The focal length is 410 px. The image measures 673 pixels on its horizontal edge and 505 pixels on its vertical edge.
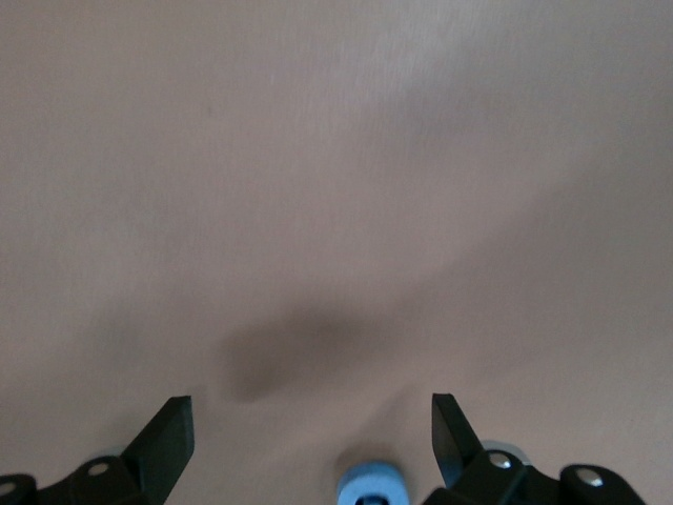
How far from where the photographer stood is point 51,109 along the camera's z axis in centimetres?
15.9

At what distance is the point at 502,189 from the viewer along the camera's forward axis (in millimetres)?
167

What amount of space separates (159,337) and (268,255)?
2.34 inches

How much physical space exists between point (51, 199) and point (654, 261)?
0.833ft

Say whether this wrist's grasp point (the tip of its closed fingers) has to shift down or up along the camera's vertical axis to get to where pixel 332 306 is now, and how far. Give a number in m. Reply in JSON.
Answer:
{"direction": "up", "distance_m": 0.038}

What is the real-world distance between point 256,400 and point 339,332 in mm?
48

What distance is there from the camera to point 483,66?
0.523 ft

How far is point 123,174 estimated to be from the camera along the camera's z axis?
0.536 ft

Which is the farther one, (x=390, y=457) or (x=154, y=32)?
(x=390, y=457)

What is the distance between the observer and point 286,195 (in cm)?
16.6

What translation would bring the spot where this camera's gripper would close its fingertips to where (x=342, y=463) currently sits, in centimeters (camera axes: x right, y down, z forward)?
(1.2, 3.5, 2.0)

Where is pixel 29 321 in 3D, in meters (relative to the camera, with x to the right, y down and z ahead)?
(-0.131, 0.029, 0.171)

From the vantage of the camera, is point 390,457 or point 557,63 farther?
point 390,457

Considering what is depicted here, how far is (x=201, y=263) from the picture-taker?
0.17 m

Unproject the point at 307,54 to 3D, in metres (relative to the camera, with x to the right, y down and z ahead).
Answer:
(-0.012, -0.078, 0.157)

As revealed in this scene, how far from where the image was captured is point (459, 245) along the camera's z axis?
0.17 meters

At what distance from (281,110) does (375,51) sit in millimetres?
44

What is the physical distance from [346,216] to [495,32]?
0.09 m

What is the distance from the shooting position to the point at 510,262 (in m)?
0.17

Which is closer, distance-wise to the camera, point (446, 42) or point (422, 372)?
point (446, 42)

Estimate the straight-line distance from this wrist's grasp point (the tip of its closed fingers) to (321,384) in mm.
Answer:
15

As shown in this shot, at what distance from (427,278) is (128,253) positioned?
0.410 feet

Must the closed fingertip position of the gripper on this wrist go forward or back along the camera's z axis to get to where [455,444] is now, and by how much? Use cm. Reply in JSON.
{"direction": "back", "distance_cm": 4.8}

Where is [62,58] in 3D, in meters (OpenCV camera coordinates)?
(-0.107, -0.076, 0.157)

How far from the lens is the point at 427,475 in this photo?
0.18 metres
